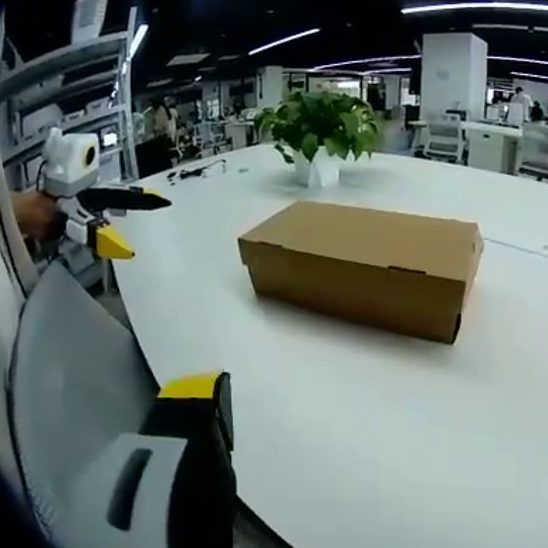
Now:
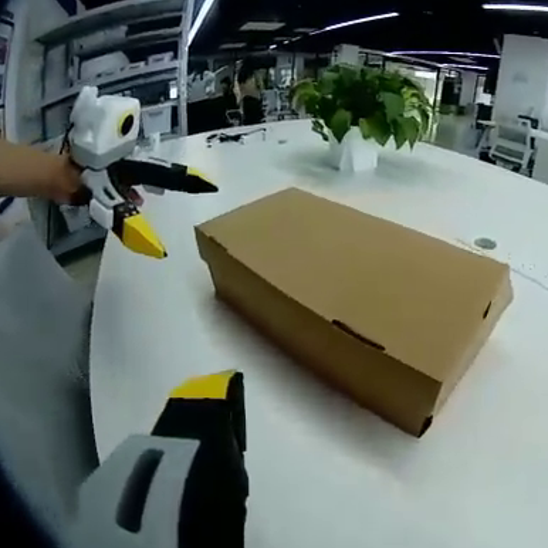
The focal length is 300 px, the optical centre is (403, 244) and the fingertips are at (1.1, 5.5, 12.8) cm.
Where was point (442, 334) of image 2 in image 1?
[451, 260]
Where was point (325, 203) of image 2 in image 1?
[336, 208]
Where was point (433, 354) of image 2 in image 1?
[453, 269]
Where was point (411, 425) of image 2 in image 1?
[443, 335]
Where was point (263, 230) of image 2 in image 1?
[302, 230]
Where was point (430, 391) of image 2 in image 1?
[457, 294]
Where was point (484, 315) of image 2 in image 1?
[473, 250]
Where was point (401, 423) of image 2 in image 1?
[435, 337]
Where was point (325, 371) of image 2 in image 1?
[370, 316]
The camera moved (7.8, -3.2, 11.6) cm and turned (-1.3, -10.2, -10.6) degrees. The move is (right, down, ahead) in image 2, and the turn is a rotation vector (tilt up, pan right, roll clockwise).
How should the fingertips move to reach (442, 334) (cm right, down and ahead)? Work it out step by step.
In image 1: (451, 260)
Lens distortion: small
Without the rotation = (451, 260) rotated by (1.3, 10.2, 10.6) degrees = (504, 268)
Parallax in y = 268 - 334 = -66 px
Pixels from centre = 268 - 244 = 24 px
Depth = (focal length * move down - pixels from centre * move ahead) / parallax = (300 * (-3.2) - 24 * 11.6) / (-66) = (-960 - 278.4) / (-66) = -1238.4 / (-66) = 18.8 cm
Right of the camera: about 2.5 cm
Down from the camera: about 5.8 cm
Offset = (right, down, depth) - fingertips = (2.5, 5.8, 18.8) - (1.1, 5.5, 12.8) = (1.4, 0.3, 6.0) cm
Is that point where the fingertips would close? no
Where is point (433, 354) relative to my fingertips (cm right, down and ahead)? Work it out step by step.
In image 1: (453, 269)
Lens distortion: small
Without the rotation = (453, 269) rotated by (1.3, 10.2, 10.6) degrees = (505, 277)
Parallax in y = 277 - 354 = -77 px
Pixels from centre = 277 - 244 = 33 px
Depth = (focal length * move down - pixels from centre * move ahead) / parallax = (300 * (-3.2) - 33 * 11.6) / (-77) = (-960 - 382.8) / (-77) = -1342.8 / (-77) = 17.4 cm
Right of the camera: about 1.8 cm
Down from the camera: about 6.7 cm
Offset = (right, down, depth) - fingertips = (1.8, 6.7, 17.4) - (1.1, 5.5, 12.8) = (0.7, 1.2, 4.6) cm
Is that point where the fingertips would close? no
